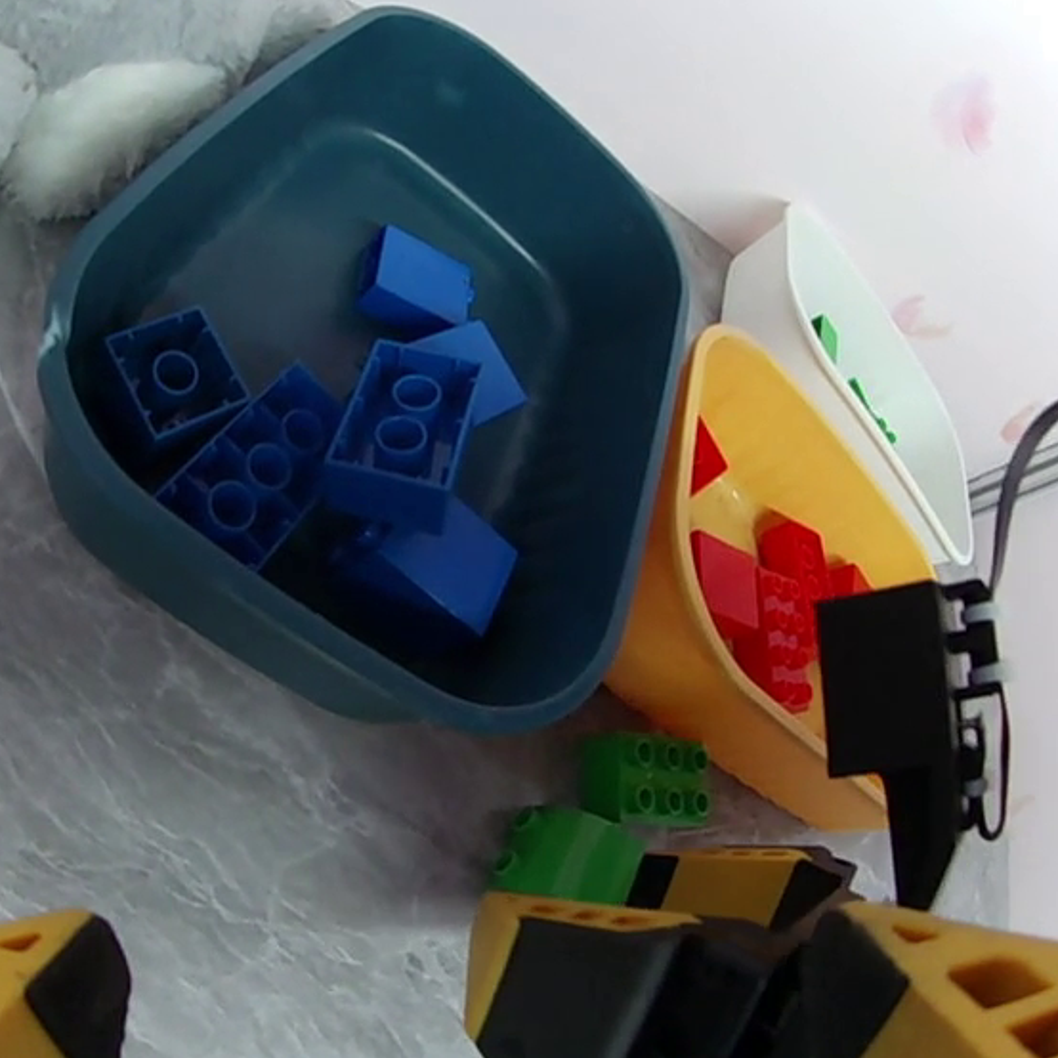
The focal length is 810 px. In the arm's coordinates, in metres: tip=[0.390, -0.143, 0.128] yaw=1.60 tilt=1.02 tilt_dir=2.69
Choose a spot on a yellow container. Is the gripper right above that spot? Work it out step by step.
Yellow container: at (675, 673)
Going straight down, the gripper lands at: (184, 905)
Error right in the image ≈ 0.138 m
Error up in the image ≈ 0.075 m
Image right, in the arm's axes = (cos(yaw), sin(yaw)) = (cos(1.60), sin(1.60)) = (-0.029, 1.000)
Image up, in the arm's axes = (-sin(yaw), cos(yaw)) = (-1.000, -0.029)
Move = error right * image right + error up * image up = 0.138 * (-0.029, 1.000) + 0.075 * (-1.000, -0.029) = (-0.079, 0.136) m
New position = tip + move = (0.390, -0.143) + (-0.079, 0.136) = (0.311, -0.007) m
Length of the move = sqrt((-0.079)^2 + 0.136^2) = 0.157 m
Lined up (within 0.02 m)? 0.157 >= 0.02, so no
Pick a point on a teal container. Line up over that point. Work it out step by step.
Teal container: at (400, 125)
Going straight down, the gripper lands at: (184, 905)
Error right in the image ≈ 0.036 m
Error up in the image ≈ 0.289 m
Image right, in the arm's axes = (cos(yaw), sin(yaw)) = (cos(1.60), sin(1.60)) = (-0.029, 1.000)
Image up, in the arm's axes = (-sin(yaw), cos(yaw)) = (-1.000, -0.029)
Move = error right * image right + error up * image up = 0.036 * (-0.029, 1.000) + 0.289 * (-1.000, -0.029) = (-0.290, 0.028) m
New position = tip + move = (0.390, -0.143) + (-0.290, 0.028) = (0.100, -0.115) m
Length of the move = sqrt((-0.290)^2 + 0.028^2) = 0.291 m
Lined up already (within 0.02 m)? 0.291 >= 0.02, so no
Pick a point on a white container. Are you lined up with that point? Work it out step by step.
White container: at (791, 277)
Going straight down, the gripper lands at: (184, 905)
Error right in the image ≈ 0.248 m
Error up in the image ≈ 0.295 m
Image right, in the arm's axes = (cos(yaw), sin(yaw)) = (cos(1.60), sin(1.60)) = (-0.029, 1.000)
Image up, in the arm's axes = (-sin(yaw), cos(yaw)) = (-1.000, -0.029)
Move = error right * image right + error up * image up = 0.248 * (-0.029, 1.000) + 0.295 * (-1.000, -0.029) = (-0.302, 0.239) m
New position = tip + move = (0.390, -0.143) + (-0.302, 0.239) = (0.088, 0.096) m
Length of the move = sqrt((-0.302)^2 + 0.239^2) = 0.385 m
Lined up (within 0.02 m)? 0.385 >= 0.02, so no
